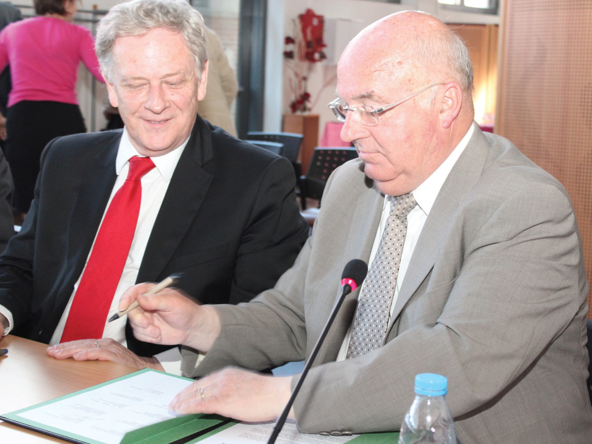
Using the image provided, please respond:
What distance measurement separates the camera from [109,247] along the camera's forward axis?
186 cm

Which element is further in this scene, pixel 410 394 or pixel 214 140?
pixel 214 140

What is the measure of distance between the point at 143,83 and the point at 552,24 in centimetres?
207

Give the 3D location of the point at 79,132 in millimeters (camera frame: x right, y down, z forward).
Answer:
(-1449, -601, 4560)

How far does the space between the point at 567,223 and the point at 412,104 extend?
399 millimetres

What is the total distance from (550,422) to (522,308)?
0.26 meters

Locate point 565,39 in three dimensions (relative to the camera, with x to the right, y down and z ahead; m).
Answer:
(1.21, -0.82, 3.06)

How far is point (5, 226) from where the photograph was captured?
2249 mm

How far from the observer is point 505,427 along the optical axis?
4.11ft

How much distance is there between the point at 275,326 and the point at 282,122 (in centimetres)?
728

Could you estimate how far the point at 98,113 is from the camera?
654 centimetres

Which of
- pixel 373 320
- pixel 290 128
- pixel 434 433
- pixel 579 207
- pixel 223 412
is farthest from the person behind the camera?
pixel 290 128

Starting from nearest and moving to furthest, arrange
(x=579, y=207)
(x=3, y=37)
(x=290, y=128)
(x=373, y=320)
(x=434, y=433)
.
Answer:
1. (x=434, y=433)
2. (x=373, y=320)
3. (x=579, y=207)
4. (x=3, y=37)
5. (x=290, y=128)

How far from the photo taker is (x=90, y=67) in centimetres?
421

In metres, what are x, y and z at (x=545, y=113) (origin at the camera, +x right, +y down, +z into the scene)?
(1.15, -0.50, 3.15)

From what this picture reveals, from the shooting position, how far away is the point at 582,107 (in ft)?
9.90

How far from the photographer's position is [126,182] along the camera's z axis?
1935 millimetres

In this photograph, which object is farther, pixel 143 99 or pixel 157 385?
pixel 143 99

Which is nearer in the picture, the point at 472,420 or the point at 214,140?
the point at 472,420

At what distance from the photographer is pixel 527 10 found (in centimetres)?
321

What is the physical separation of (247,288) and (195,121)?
1.75 feet

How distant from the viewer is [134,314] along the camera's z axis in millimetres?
1390

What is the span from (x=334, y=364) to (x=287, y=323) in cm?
47
